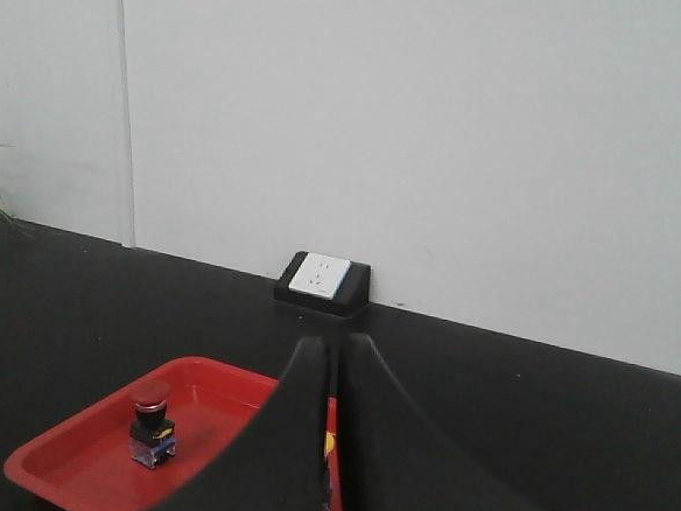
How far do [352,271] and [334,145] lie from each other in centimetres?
22.0

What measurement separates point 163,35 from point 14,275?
1.739 ft

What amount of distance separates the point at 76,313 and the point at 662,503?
0.824 metres

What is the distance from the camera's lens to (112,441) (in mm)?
609

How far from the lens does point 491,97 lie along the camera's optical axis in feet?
2.780

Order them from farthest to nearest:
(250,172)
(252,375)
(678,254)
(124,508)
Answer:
(250,172) > (678,254) > (252,375) > (124,508)

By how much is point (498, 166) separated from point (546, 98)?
115 millimetres

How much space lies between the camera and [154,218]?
4.023 ft

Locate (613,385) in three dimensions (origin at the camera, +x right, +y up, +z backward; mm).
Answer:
(364, -173, -788)

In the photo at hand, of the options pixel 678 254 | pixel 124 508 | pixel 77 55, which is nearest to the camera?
pixel 124 508

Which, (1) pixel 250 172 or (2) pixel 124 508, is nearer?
(2) pixel 124 508

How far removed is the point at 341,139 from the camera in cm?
97.6

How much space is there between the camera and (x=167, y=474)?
56.6cm

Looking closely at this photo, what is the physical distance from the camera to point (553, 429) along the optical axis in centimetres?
68.4

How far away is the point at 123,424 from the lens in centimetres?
63.6

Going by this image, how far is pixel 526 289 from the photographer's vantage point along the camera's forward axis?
0.898 m

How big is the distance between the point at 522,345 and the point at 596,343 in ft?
0.339

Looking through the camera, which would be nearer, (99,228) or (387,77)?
(387,77)

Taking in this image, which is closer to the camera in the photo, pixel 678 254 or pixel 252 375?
pixel 252 375

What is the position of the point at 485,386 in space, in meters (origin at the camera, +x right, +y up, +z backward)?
(0.189, -0.172, -0.768)

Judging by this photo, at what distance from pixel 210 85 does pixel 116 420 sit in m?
0.664

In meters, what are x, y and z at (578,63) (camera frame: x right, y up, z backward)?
(0.324, 0.262, -0.786)

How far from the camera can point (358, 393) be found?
0.302 feet
